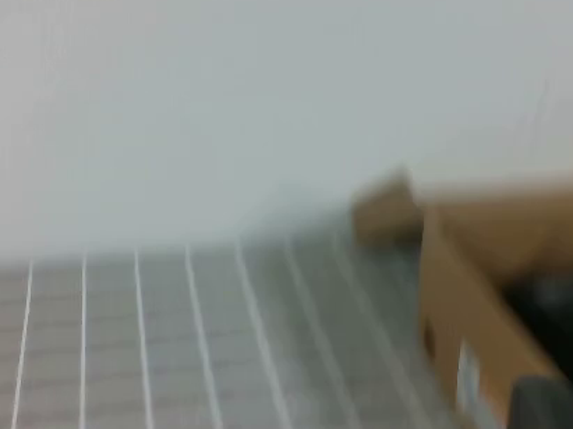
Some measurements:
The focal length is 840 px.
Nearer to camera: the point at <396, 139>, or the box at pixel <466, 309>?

The box at pixel <466, 309>.

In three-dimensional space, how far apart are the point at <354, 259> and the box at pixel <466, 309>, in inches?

~9 inches.

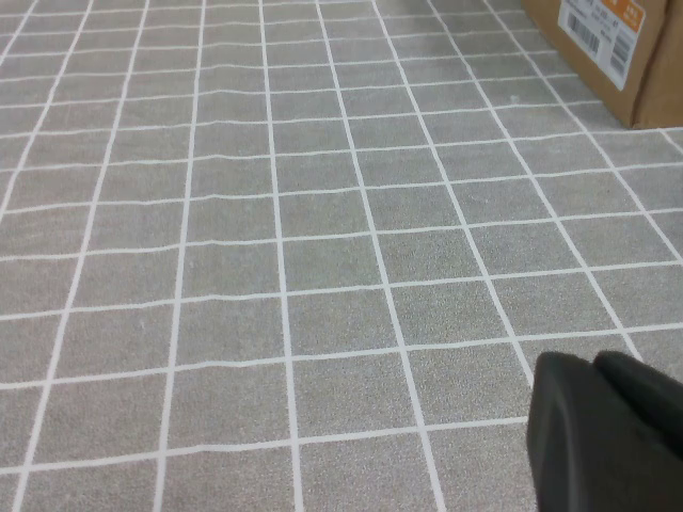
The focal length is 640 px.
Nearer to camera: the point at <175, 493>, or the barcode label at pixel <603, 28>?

The point at <175, 493>.

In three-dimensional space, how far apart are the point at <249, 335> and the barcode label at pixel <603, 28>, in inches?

~12 inches.

